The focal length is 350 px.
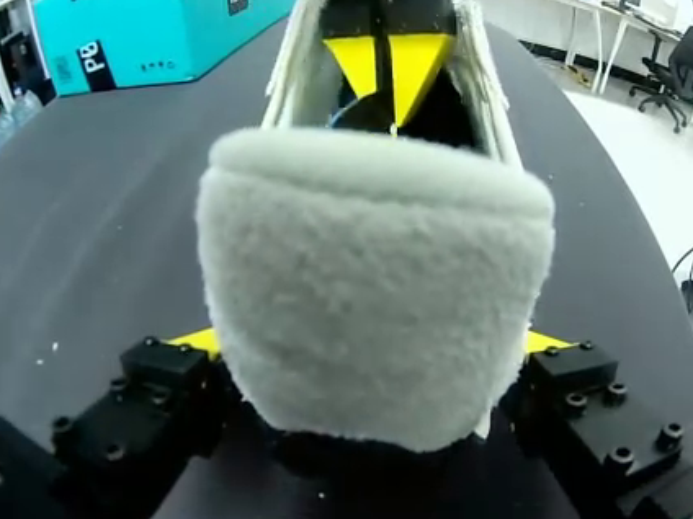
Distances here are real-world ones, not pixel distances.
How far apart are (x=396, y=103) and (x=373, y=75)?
0.013 metres

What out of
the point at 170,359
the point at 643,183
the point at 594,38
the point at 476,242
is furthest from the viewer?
the point at 594,38

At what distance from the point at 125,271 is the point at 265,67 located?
10.65 inches

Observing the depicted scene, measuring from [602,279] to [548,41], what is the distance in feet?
11.319

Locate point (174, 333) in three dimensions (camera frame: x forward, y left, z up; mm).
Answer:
(140, 78, -36)

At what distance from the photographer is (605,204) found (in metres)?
0.187

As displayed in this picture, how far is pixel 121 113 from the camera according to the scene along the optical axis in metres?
0.277

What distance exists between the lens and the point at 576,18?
2013 millimetres

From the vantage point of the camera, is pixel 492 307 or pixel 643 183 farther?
pixel 643 183

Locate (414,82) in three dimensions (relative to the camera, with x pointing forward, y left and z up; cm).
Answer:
(10.9, -2.4, 6.2)

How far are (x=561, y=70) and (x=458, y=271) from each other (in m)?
3.274

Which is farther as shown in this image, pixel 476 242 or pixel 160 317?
pixel 160 317

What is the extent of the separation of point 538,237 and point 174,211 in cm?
19.5

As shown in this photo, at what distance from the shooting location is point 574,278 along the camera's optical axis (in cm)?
15.3

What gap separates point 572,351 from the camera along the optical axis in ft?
0.232

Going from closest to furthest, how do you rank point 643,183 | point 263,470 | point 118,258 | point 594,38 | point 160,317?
point 263,470 → point 160,317 → point 118,258 → point 643,183 → point 594,38

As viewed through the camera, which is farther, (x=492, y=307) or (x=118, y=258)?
(x=118, y=258)

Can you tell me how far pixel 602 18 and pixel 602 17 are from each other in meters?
0.016

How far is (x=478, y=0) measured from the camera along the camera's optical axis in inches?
87.70

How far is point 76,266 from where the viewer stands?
16.1 cm

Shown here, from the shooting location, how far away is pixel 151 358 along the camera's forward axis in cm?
7.1

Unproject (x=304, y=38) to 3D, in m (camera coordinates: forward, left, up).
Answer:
(0.109, 0.017, 0.082)

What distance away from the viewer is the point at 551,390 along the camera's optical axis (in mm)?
64
